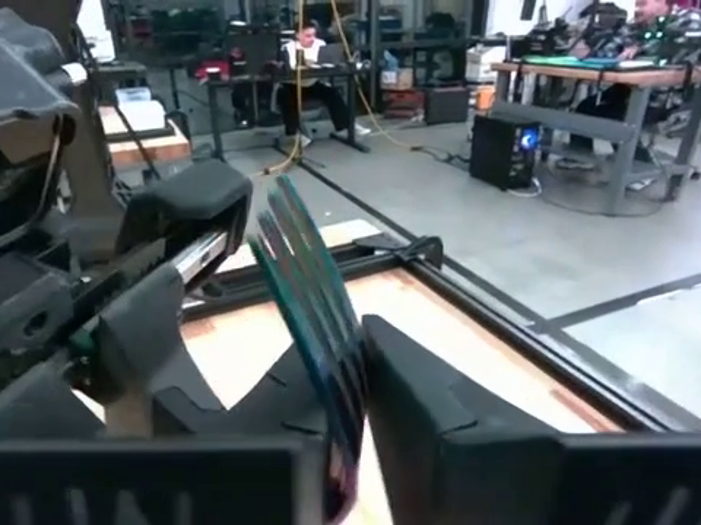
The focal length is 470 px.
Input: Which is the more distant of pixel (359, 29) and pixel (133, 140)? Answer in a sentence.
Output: That's pixel (359, 29).
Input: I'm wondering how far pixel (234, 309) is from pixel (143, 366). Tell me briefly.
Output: Around 48.6 centimeters, point to point.
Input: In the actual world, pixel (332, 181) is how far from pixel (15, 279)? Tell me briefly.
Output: Around 379.7 centimeters, point to point.
